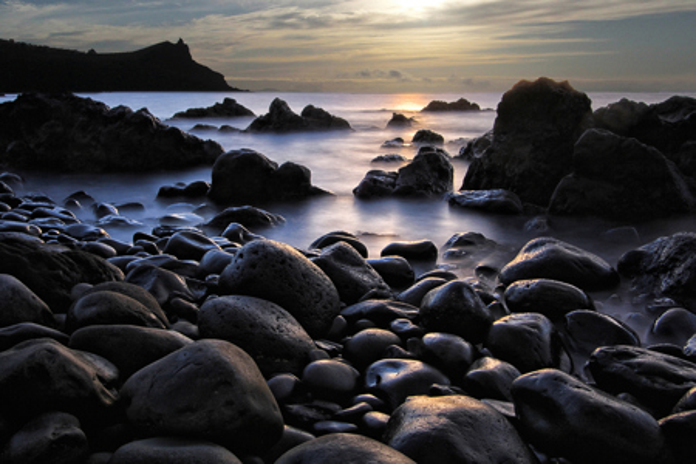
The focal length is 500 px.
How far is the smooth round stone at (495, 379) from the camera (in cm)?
223.0
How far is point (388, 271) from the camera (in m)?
3.986
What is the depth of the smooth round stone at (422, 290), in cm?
342.9
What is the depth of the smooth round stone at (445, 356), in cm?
247.7
